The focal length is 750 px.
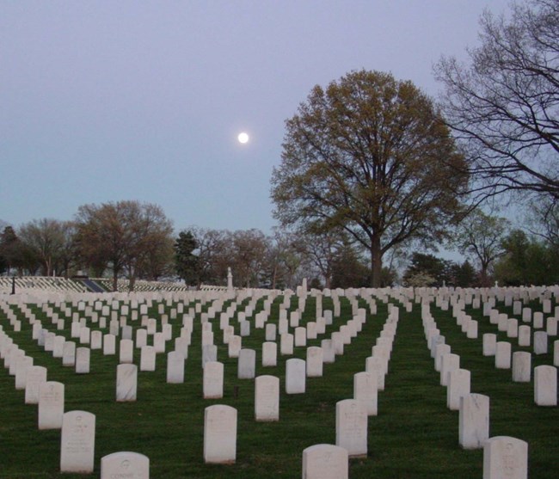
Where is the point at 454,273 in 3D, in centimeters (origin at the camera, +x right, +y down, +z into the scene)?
(1689, 332, 7225)

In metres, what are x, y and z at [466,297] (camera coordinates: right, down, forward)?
(7.64, 2.39, 30.56)

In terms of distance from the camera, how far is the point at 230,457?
842cm

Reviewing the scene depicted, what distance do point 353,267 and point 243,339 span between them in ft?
145

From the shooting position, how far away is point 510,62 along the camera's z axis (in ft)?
80.7

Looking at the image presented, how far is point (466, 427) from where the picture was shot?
352 inches

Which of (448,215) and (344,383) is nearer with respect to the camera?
(344,383)

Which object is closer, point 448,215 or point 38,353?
point 38,353

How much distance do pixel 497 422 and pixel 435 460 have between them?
227 centimetres

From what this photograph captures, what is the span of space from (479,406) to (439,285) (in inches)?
2477

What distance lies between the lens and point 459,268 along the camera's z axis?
71.0 metres

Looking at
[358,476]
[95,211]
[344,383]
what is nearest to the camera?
[358,476]

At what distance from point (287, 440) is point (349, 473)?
165 cm

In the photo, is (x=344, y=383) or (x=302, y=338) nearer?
(x=344, y=383)

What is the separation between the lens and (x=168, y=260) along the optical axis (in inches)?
3066

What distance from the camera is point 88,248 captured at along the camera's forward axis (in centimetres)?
7062

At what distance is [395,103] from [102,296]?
17.9 metres

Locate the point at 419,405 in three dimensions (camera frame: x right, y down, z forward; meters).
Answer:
(2.16, 2.56, 11.55)

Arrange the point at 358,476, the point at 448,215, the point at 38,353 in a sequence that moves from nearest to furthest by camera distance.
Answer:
the point at 358,476, the point at 38,353, the point at 448,215

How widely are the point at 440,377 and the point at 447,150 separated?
18.1 meters

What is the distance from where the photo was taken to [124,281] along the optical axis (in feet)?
261

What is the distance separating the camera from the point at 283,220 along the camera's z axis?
4022cm

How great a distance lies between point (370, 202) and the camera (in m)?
38.5
